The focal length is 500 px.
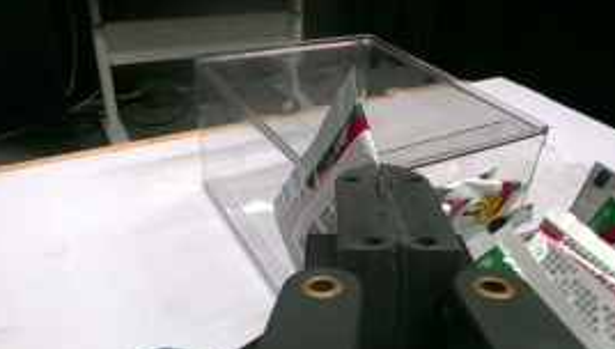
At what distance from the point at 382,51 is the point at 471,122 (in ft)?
0.348

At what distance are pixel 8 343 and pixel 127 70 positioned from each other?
72.46 inches

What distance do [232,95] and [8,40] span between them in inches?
54.40

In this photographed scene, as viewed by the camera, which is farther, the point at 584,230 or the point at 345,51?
the point at 345,51

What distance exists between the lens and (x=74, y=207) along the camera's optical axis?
38.1 centimetres

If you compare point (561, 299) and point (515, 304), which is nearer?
point (515, 304)

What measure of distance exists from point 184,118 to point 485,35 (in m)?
1.106

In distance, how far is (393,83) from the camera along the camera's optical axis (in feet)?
1.317

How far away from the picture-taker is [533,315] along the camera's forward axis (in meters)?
0.064

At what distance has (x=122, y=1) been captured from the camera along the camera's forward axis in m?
1.741

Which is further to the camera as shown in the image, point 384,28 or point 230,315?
point 384,28

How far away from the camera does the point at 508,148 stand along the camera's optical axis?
28.2cm

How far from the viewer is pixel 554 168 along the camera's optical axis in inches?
11.25

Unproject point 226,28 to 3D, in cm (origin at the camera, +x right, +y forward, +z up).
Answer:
(-28.8, 179.3, 51.9)

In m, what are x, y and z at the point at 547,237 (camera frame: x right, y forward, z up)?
(0.098, 0.198, -0.026)

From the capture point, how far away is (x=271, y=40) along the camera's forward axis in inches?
74.26

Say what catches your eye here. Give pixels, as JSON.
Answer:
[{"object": "sachet", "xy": [329, 164]}]

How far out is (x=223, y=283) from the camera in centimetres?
32.2
